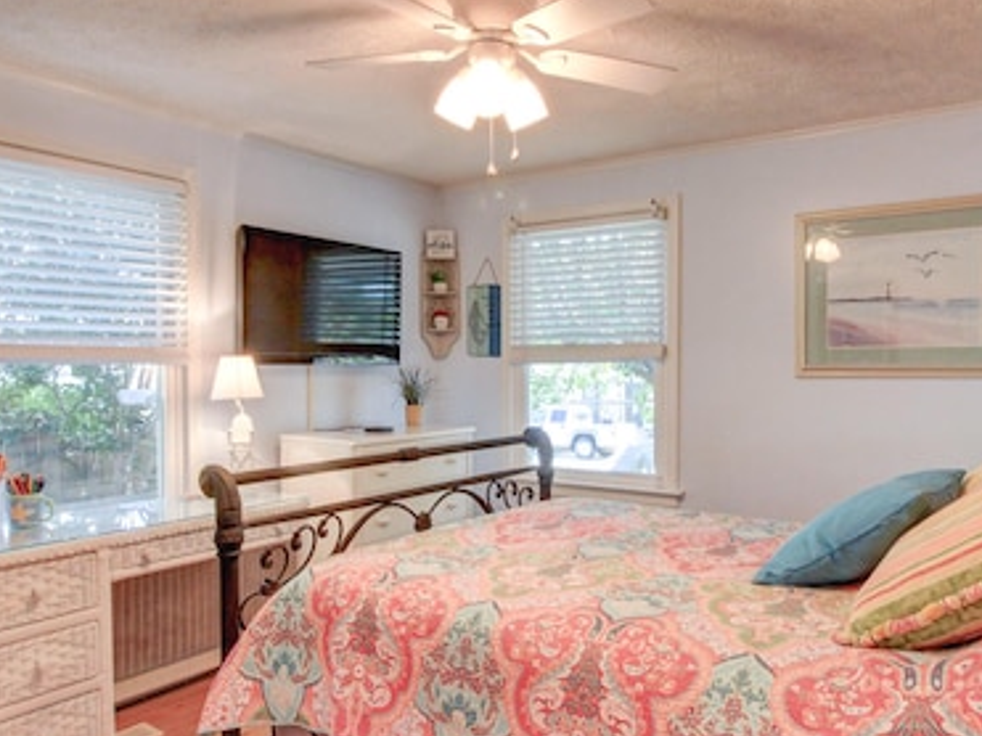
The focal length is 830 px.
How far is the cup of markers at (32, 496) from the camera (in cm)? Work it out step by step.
Opposite edges: (25, 471), (25, 528)
Physical size ≈ 19.1 cm
Size in the image = 528 − 471 = 57 px
Depth = focal length × physical size ÷ size in the image = 830 × 19.1 ÷ 57 = 278.1 cm
